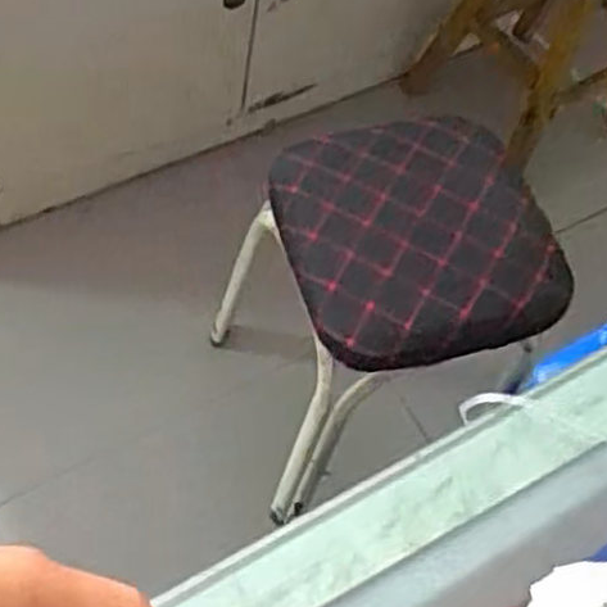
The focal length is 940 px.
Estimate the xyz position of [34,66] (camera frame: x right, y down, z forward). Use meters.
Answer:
(-0.349, -0.308, 1.168)

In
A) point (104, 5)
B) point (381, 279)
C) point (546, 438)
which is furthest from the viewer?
point (104, 5)

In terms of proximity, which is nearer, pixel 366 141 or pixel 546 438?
pixel 546 438

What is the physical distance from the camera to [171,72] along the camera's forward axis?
126.1cm

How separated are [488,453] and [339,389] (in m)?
0.562

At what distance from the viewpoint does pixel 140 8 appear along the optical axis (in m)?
1.152

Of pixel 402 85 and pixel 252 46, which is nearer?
pixel 252 46

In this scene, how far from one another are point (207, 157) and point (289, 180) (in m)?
0.512

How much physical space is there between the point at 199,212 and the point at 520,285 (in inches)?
24.32

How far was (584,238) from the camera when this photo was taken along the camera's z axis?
162.7 centimetres

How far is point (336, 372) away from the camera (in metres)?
0.993

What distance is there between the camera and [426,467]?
1.433 feet

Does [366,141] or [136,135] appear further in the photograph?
[136,135]

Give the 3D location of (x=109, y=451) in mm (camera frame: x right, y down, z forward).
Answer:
(-298, 224, 1427)

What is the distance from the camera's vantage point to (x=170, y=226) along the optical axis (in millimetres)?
1432

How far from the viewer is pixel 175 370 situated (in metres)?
1.414

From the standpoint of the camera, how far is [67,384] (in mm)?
1423

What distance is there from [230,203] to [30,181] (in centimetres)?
30.8

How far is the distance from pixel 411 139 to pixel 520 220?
0.146 metres

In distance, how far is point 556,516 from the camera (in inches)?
17.23

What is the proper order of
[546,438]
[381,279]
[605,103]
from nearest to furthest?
[546,438]
[381,279]
[605,103]

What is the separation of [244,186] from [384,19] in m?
0.355

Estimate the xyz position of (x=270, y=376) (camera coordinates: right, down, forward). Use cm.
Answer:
(-5.2, 10.6, 140.2)
